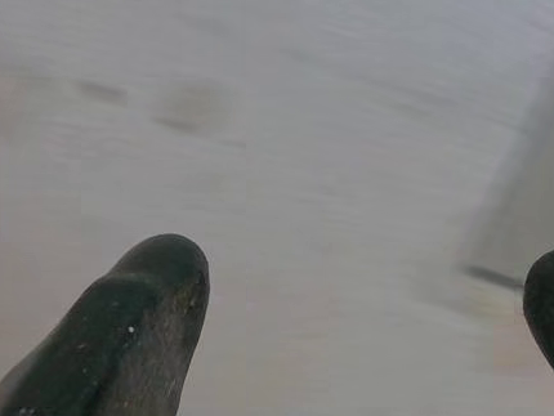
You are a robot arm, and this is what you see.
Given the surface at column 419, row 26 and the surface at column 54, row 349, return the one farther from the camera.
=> The surface at column 419, row 26.
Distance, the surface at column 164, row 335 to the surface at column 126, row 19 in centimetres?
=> 14.9 cm.
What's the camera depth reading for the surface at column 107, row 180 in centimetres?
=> 22.3 cm.
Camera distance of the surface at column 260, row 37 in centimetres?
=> 18.9 cm.
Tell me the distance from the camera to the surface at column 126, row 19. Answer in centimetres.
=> 19.4 cm.
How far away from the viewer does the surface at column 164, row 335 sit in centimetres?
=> 7.8 cm.
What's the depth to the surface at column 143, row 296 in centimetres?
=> 7.5 cm.
